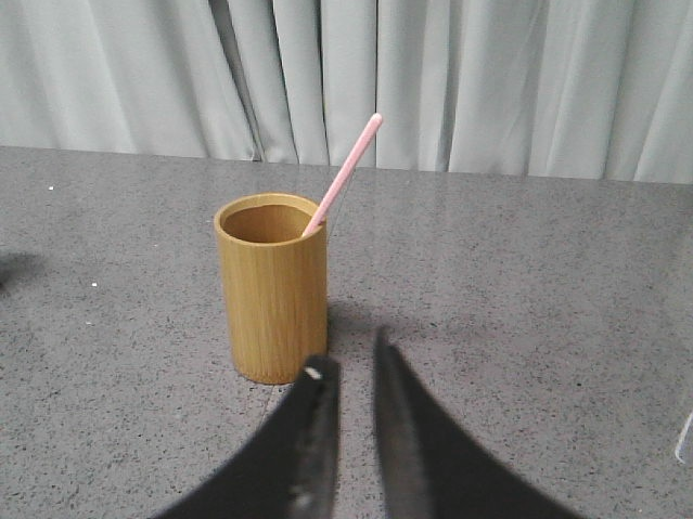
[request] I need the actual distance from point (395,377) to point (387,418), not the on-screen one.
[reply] 10mm.
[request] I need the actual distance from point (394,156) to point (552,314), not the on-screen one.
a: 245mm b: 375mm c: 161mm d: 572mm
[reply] b
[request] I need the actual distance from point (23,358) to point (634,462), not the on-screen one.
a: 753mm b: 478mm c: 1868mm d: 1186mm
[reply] b
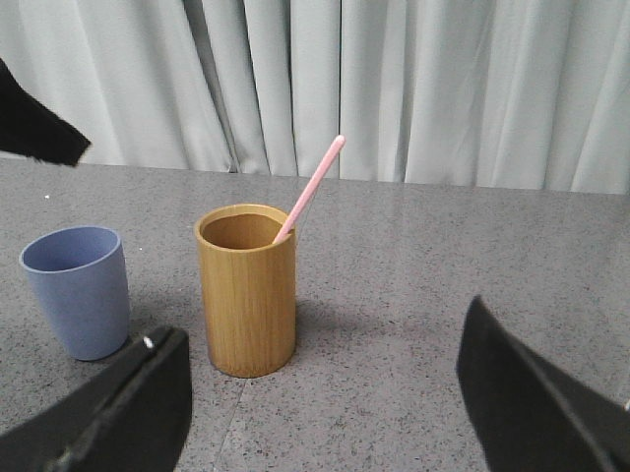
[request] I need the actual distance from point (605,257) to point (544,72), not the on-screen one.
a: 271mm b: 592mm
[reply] a
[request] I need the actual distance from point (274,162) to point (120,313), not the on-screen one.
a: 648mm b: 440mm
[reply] b
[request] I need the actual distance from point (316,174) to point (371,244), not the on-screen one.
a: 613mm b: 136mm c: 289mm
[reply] c
